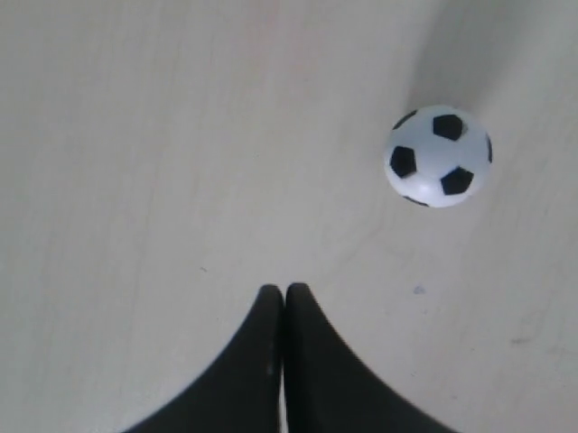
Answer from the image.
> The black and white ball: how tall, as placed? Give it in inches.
1.4 inches
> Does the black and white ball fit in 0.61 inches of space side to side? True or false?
false
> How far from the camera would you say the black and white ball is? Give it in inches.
5.6 inches
